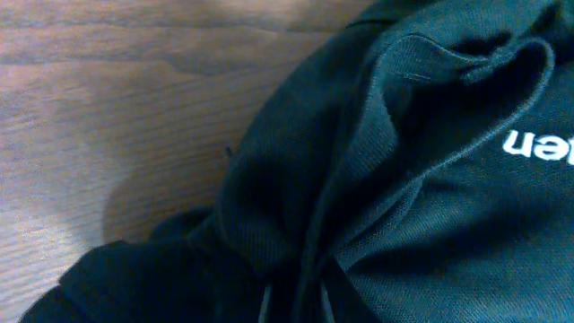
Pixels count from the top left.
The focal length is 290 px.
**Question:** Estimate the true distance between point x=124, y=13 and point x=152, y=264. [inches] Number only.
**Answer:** 4.2

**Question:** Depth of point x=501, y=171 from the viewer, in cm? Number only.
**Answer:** 12.2

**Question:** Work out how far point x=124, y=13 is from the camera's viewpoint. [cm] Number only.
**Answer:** 12.6

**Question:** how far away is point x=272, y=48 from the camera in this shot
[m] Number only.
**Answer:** 0.140

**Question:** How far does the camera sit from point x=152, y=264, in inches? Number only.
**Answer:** 3.4

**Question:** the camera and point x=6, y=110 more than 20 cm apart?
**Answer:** No

